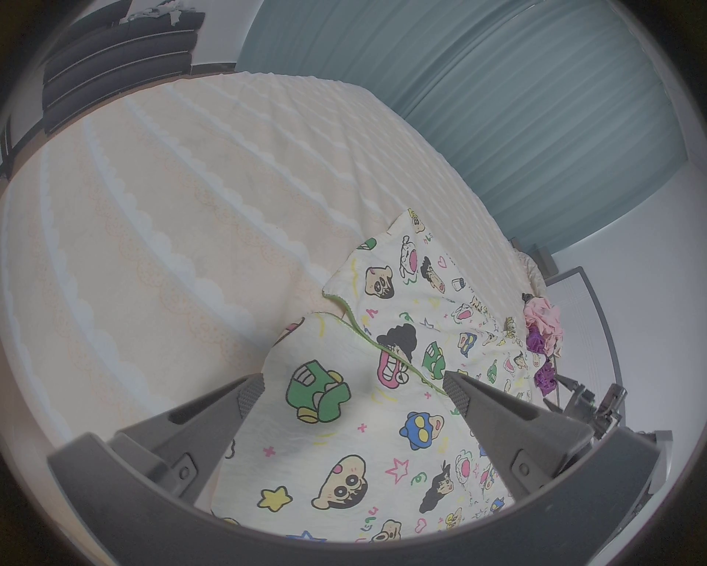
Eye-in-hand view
Operator: closest to cam between point <315, 162> and point <454, 270>?
Robot: point <315, 162>
Operator: What is the distance between the camera and point <279, 436>? (Unit: mm)
Robot: around 99 mm
Operator: Distance between point <524, 289> and point <279, 436> please
(Unit: mm)
Robot: around 1198 mm
Operator: How far from the camera would you say point <237, 328> is? (Unit: mm)
Robot: around 118 mm
Operator: What's the camera's distance to point <524, 289>? (Unit: mm)
Robot: around 804 mm
Operator: Which of point <456, 352> and point <364, 338> is at the greater distance from the camera?
Robot: point <456, 352>
